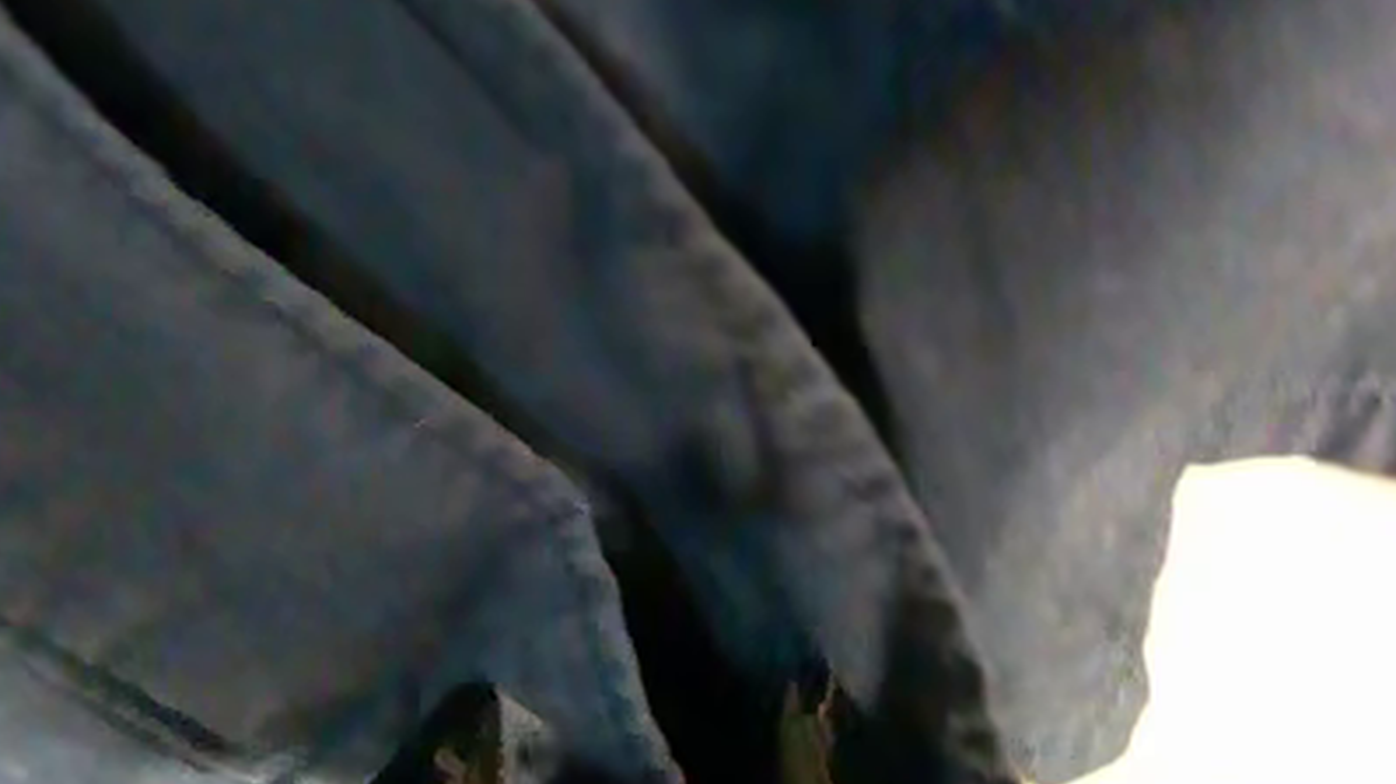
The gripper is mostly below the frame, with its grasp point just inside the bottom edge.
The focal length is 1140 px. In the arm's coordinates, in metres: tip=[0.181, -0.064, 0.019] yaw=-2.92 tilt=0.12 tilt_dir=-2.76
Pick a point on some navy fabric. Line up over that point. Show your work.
Navy fabric: pixel (614, 677)
Going straight down, the gripper lands at: (606, 614)
Gap right in the picture ~ 0.001 m
Gap up in the picture ~ -0.005 m
Picture right, in the arm's axes = (cos(yaw), sin(yaw)) = (cos(-2.92), sin(-2.92)) = (-0.976, -0.220)
Picture up, in the arm's axes = (-sin(yaw), cos(yaw)) = (0.220, -0.976)
Move = gap right * picture right + gap up * picture up = 0.001 * (-0.976, -0.220) + (-0.005) * (0.220, -0.976) = (-0.002, 0.005) m
Target = tip + move = (0.181, -0.064) + (-0.002, 0.005) = (0.179, -0.059) m
Length of the move = sqrt((-0.002)**2 + 0.005**2) = 0.005 m
Lined up to begin with (within 0.02 m)? 0.005 < 0.02, so yes
